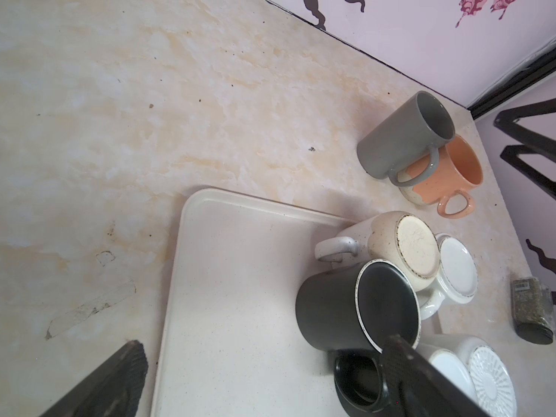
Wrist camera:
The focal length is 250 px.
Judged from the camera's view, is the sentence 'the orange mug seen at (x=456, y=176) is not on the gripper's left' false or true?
True.
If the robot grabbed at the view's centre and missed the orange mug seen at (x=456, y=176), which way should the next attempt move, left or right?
Right.
